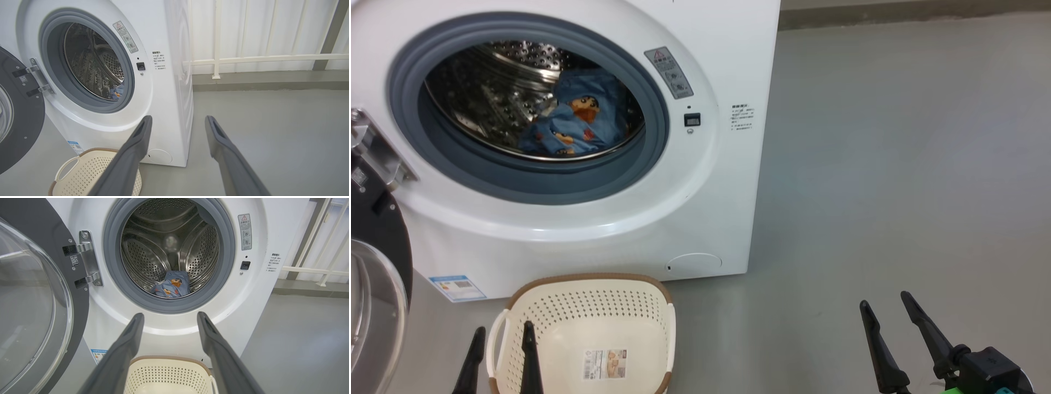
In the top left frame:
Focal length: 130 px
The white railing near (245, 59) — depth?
Approximately 101.0 centimeters
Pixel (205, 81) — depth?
Approximately 111.4 centimeters
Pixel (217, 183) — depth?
Approximately 48.5 centimeters
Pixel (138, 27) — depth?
Approximately 29.9 centimeters
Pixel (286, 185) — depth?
Approximately 44.0 centimeters
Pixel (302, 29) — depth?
Approximately 88.9 centimeters
